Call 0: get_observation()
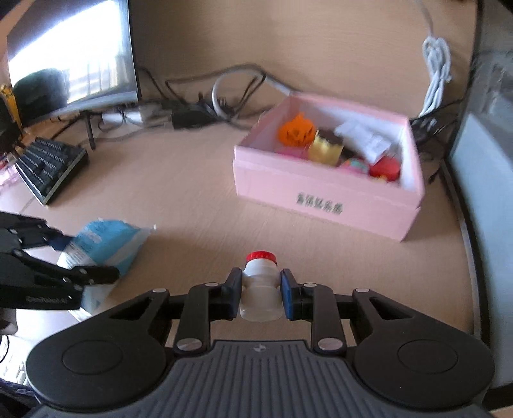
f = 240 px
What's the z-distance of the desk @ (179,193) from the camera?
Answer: 30.0 cm.
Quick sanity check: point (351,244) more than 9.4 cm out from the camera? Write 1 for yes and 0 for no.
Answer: 1
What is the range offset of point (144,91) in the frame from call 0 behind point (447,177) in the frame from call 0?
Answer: 21.9 cm.
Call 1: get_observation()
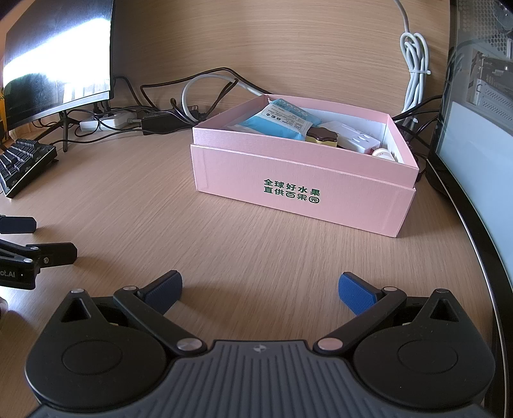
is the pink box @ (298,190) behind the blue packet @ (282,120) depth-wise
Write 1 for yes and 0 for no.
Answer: 0
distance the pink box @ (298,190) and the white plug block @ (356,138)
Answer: 14.0 cm.
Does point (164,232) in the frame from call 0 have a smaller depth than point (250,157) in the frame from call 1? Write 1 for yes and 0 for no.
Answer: 0
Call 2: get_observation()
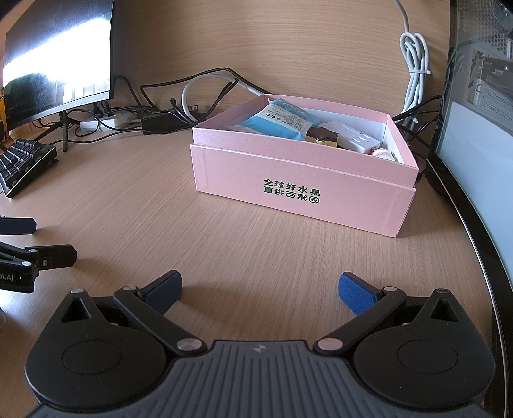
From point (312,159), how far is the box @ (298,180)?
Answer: 2.2 cm.
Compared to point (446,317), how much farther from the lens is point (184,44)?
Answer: 29.4 cm.
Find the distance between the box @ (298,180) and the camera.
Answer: 19.0 cm.
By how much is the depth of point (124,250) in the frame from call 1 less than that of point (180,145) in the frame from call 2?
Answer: 16.7 cm.
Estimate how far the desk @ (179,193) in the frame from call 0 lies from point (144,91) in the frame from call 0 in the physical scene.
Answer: 39.3 cm.
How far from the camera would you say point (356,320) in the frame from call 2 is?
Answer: 6.7 cm.
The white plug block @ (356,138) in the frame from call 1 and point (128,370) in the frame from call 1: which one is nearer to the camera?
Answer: Point (128,370) in the frame from call 1.
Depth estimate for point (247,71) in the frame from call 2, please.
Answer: 36.8 cm.
